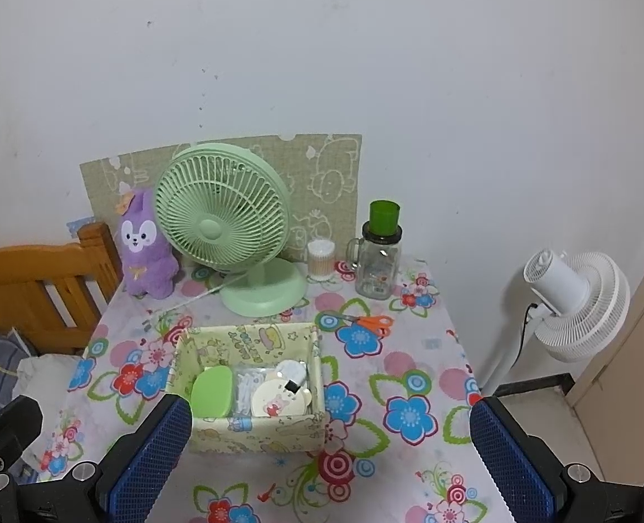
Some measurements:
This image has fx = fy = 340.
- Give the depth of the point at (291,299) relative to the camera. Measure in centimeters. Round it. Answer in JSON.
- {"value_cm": 65}
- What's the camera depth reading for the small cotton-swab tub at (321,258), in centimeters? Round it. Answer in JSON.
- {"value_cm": 68}
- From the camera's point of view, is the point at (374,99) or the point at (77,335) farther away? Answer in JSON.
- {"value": "point at (77,335)"}
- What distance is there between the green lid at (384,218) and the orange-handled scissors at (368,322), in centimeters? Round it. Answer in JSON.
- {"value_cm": 19}
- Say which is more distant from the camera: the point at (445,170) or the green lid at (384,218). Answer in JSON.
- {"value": "point at (445,170)"}
